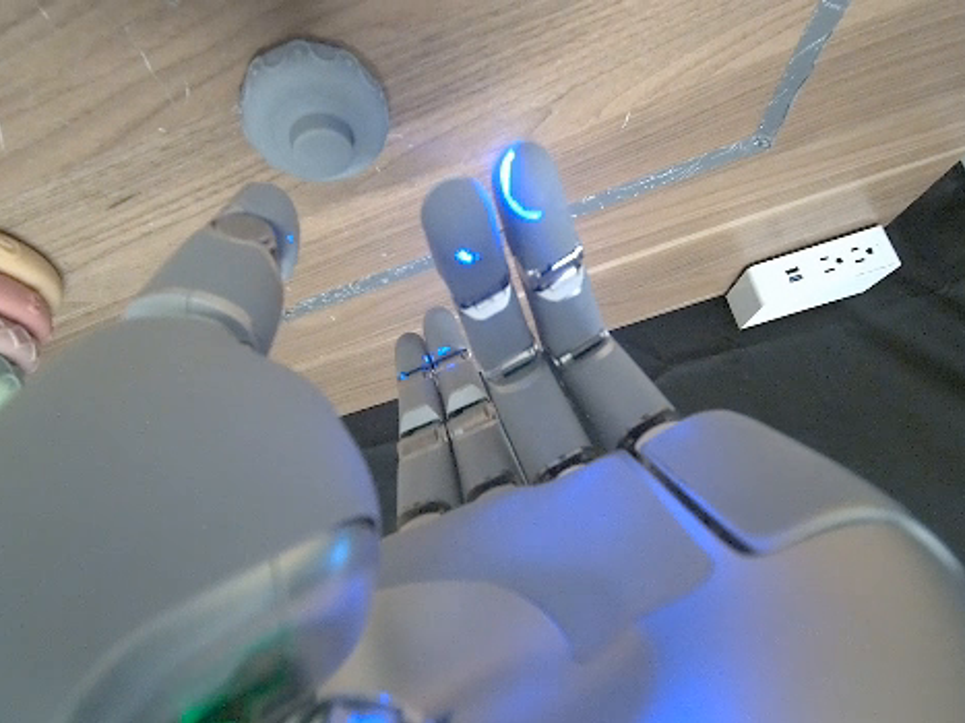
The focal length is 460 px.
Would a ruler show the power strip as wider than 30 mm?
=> yes
